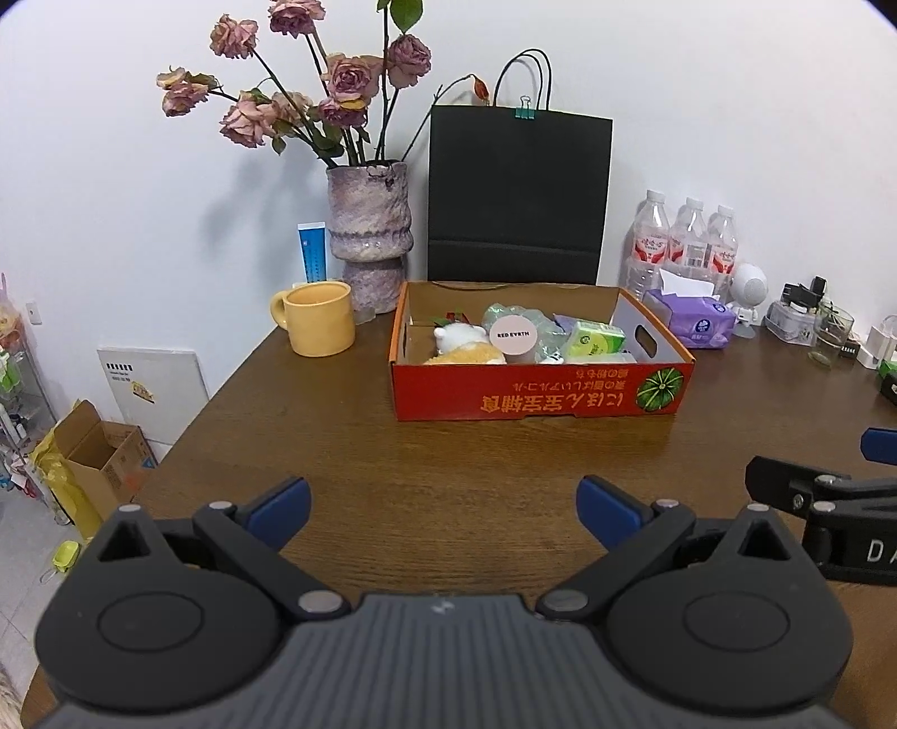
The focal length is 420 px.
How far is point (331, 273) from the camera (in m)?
0.688
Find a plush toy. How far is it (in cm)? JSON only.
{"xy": [463, 345], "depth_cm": 44.8}
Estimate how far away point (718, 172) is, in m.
0.560
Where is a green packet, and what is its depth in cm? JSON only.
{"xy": [595, 339], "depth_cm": 44.7}
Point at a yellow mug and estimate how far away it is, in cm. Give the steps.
Location: (318, 325)
Opposite edges: (283, 324), (353, 315)
Apparent size = √((353 − 283)² + (324 − 315)²) = 71 px
True size ≈ 9.5 cm
Depth = focal length × true size ÷ apparent size = 420 × 9.5 ÷ 71 = 56.2 cm
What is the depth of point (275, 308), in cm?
57.7
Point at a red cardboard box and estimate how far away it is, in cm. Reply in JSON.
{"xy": [539, 395], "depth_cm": 41.2}
